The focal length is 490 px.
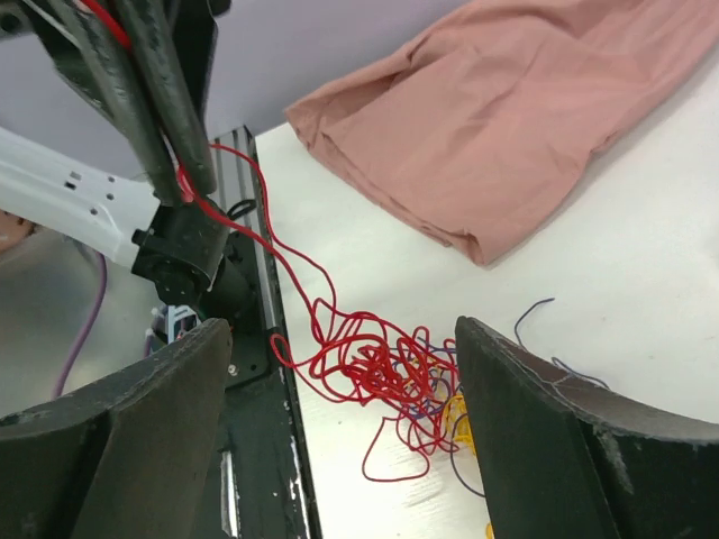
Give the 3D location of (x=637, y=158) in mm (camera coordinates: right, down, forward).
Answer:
(266, -106, 470)

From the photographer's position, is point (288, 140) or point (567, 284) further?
point (288, 140)

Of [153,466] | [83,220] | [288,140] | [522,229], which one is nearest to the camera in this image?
[153,466]

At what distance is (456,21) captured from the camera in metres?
0.629

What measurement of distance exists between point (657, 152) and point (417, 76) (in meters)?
0.285

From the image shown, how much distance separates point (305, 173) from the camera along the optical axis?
61.4cm

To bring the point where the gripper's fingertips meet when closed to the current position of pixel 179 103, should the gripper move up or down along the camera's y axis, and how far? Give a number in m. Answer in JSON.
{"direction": "up", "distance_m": 0.055}

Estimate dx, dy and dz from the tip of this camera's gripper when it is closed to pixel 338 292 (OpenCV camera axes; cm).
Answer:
(-1.5, 0.6, 34.6)

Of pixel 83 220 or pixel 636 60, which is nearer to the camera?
pixel 83 220

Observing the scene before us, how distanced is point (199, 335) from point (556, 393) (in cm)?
8.4

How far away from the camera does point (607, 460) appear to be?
0.063 metres

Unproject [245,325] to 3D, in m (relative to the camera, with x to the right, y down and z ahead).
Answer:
(-0.118, 0.057, 0.495)

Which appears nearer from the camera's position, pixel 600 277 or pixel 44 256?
pixel 600 277

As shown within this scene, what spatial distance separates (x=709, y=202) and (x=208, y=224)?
17.13 inches

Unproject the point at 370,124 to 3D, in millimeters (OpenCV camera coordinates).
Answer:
(13, -180, 601)

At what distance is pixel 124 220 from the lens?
1.277 ft

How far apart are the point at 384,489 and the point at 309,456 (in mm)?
71

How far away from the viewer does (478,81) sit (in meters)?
0.565

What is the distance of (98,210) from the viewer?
0.383 meters

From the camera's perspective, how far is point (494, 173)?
0.501 meters

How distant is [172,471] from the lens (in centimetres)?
9.8

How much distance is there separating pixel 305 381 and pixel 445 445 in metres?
0.140

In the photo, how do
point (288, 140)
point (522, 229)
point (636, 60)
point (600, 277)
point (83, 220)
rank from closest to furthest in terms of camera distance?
1. point (83, 220)
2. point (600, 277)
3. point (522, 229)
4. point (636, 60)
5. point (288, 140)

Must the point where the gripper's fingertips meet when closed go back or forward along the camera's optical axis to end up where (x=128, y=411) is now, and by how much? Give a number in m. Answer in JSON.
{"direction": "back", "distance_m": 0.071}

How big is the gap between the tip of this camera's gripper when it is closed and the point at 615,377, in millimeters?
304

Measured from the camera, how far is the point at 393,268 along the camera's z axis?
1.607 ft

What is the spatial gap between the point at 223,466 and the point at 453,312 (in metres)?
0.246
